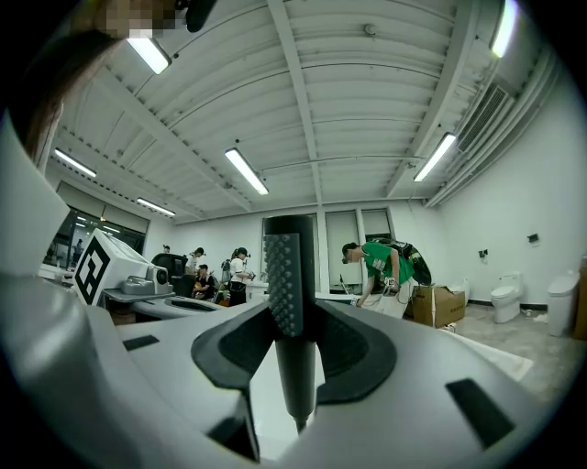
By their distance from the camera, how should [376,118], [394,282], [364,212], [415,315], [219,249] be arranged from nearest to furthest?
1. [394,282]
2. [376,118]
3. [415,315]
4. [364,212]
5. [219,249]

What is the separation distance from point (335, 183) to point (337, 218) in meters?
0.960

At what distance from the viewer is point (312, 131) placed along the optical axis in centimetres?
154.7

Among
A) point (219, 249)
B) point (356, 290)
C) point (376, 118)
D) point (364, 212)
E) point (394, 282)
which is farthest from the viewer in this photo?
point (219, 249)

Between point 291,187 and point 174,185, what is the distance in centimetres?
286.4

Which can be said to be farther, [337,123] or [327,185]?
[327,185]

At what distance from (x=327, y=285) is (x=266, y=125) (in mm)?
3265

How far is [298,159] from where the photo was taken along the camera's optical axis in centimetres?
227.2

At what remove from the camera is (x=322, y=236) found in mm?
3381

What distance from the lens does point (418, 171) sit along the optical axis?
1908mm

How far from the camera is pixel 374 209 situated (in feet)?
11.101

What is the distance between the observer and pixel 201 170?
2.075 meters

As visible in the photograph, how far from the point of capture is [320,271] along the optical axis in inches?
124.66

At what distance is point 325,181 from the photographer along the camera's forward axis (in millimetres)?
2896

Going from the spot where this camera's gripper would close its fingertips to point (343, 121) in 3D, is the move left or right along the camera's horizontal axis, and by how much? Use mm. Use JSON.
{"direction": "right", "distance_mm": 650}

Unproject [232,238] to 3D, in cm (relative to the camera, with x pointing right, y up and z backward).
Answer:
(-189.7, -17.1, -391.4)

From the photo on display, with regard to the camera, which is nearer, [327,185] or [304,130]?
[304,130]

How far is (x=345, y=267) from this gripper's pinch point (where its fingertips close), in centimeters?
341.3

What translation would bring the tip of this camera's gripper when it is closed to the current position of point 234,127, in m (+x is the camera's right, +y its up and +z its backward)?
(-0.857, 1.529, -1.461)

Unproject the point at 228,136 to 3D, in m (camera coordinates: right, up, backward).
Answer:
(-0.998, 1.442, -1.689)

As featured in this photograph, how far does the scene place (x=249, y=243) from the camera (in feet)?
12.358

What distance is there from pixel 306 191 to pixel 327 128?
169.4cm

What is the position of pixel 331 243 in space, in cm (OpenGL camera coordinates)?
(89.3, -25.9, -341.1)

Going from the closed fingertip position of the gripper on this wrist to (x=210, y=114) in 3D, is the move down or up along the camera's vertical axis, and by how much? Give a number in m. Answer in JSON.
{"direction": "up", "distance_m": 1.603}

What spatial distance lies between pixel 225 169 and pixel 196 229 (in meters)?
3.113

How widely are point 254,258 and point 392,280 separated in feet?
10.616

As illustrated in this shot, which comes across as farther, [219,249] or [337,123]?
[219,249]
